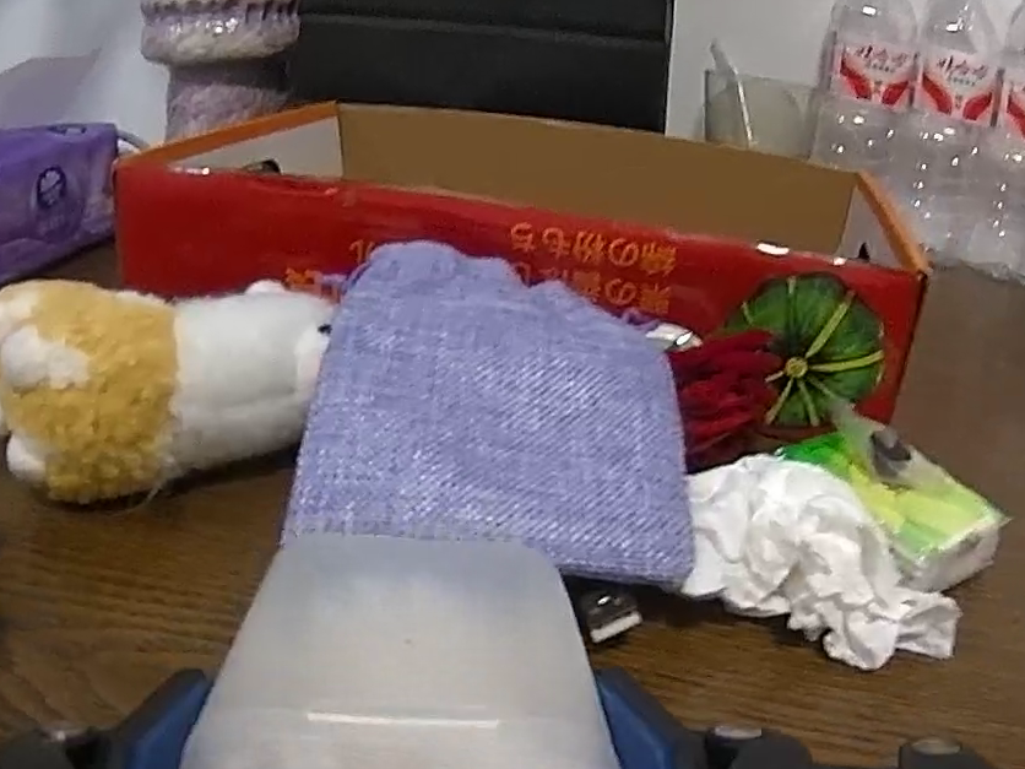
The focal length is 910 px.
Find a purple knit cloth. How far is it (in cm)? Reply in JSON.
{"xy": [476, 402], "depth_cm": 23.7}
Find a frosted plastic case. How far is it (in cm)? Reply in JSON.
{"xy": [401, 763], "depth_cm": 9.4}
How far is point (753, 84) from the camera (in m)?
0.60
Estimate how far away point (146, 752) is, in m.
0.10
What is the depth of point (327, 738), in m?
0.10
